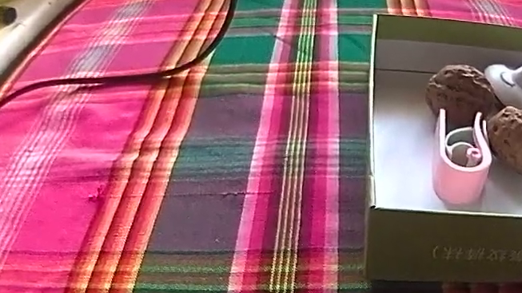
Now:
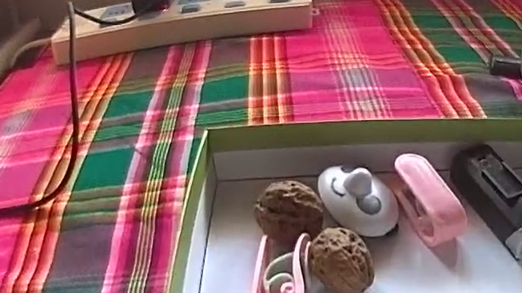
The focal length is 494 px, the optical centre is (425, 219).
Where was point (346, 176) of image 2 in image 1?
[513, 71]
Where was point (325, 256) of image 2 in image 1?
[512, 127]
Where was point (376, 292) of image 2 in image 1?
out of view
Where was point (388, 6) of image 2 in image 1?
out of view
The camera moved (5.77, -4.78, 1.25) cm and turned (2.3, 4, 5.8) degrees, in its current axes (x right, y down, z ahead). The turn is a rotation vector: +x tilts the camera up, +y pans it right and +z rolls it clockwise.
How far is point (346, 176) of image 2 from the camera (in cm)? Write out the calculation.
In image 1: (513, 71)
Lens distortion: too large to triangulate
Estimated depth ≈ 22.9 cm
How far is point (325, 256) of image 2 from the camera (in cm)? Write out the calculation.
In image 1: (512, 127)
Lens distortion: small
Without the rotation = (512, 127) rotated by (-2.3, -4, -5.8) degrees = (468, 142)
Parallax in x = 468 - 325 = 143 px
Pixels from centre = 468 - 425 = 43 px
Depth = (focal length * move right - pixels from centre * move ahead) / parallax = (494 * 5.77 - 43 * 1.25) / 143 = (2850.38 - 53.75) / 143 = 2796.63 / 143 = 19.6 cm
